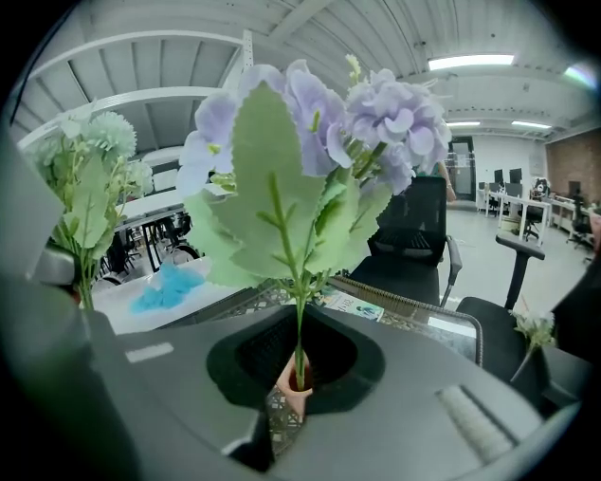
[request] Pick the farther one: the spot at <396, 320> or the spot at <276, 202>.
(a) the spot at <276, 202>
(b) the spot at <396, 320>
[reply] b
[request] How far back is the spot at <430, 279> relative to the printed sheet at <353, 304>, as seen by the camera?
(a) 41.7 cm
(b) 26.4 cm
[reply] b
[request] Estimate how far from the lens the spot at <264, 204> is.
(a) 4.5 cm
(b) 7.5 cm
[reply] b
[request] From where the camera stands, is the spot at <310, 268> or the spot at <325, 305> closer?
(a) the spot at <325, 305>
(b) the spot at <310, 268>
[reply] b
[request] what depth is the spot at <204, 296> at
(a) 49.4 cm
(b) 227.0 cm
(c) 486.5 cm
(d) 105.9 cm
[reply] a
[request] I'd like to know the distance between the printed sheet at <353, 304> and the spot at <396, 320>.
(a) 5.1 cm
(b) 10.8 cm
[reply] b
